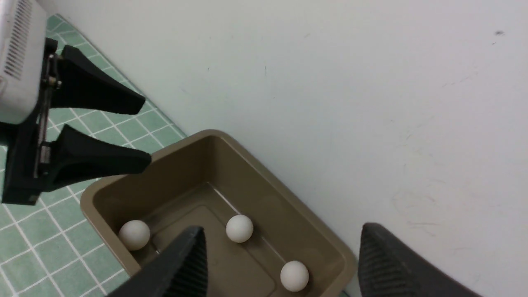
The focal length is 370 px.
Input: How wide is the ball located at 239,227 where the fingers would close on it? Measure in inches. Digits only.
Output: 1.7
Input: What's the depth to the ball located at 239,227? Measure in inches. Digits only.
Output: 22.9
